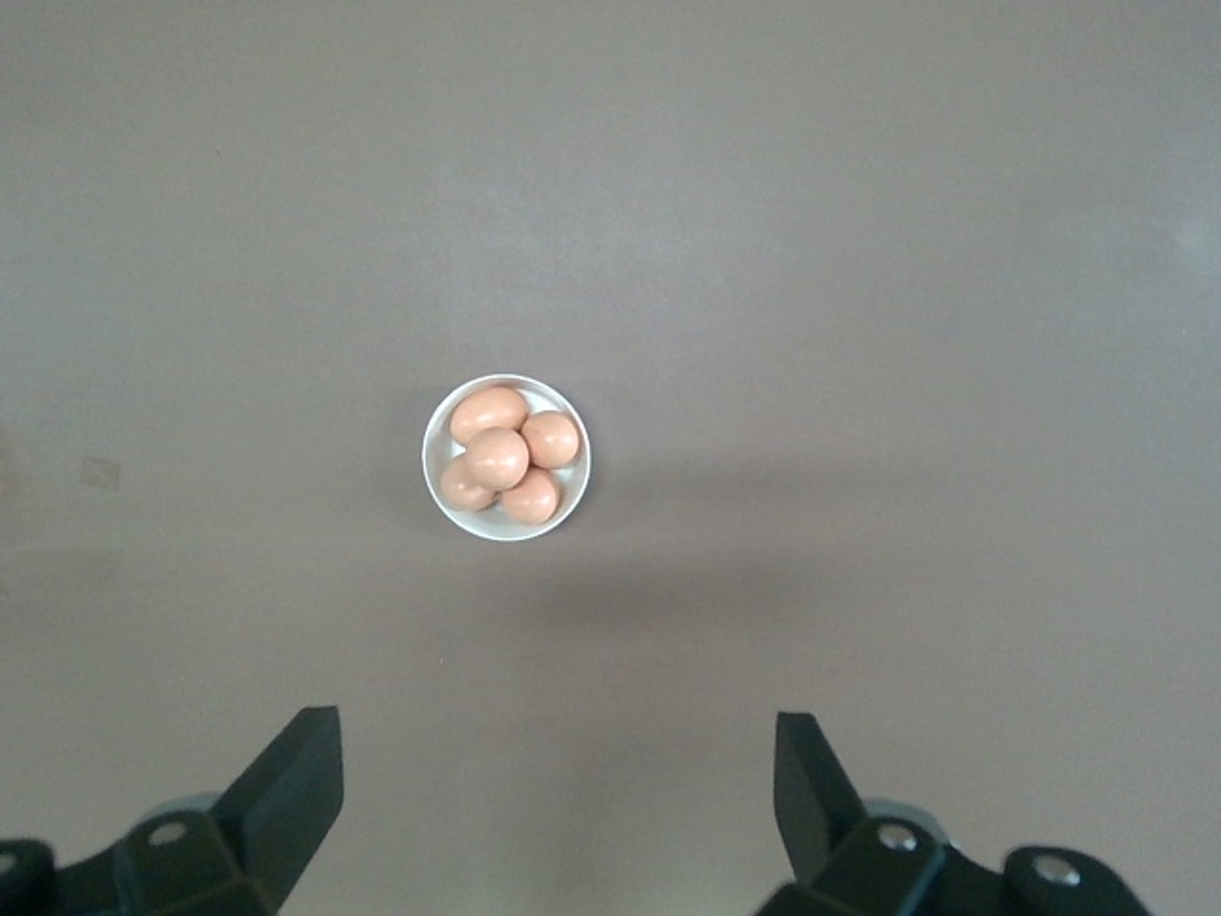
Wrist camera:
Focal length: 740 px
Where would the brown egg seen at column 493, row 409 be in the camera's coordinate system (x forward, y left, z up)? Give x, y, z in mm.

524, 86, 37

